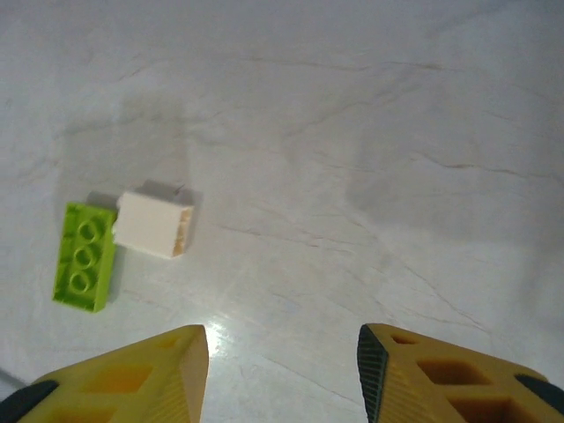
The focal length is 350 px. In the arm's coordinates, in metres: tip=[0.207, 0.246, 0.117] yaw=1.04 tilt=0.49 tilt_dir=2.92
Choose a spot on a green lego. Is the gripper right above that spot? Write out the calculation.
Green lego: pixel (86, 250)
Where the gripper would land: (313, 275)
Error right in the picture ~ -0.141 m
Error up in the picture ~ 0.015 m
Picture right, in the arm's axes = (cos(yaw), sin(yaw)) = (cos(1.04), sin(1.04)) = (0.506, 0.862)
Picture up, in the arm's axes = (-sin(yaw), cos(yaw)) = (-0.862, 0.506)
Move = error right * picture right + error up * picture up = -0.141 * (0.506, 0.862) + 0.015 * (-0.862, 0.506) = (-0.084, -0.114) m
Target = tip + move = (0.207, 0.246) + (-0.084, -0.114) = (0.123, 0.132) m
Length of the move = sqrt((-0.084)**2 + (-0.114)**2) = 0.142 m
Lined up (within 0.02 m)? 0.142 >= 0.02, so no
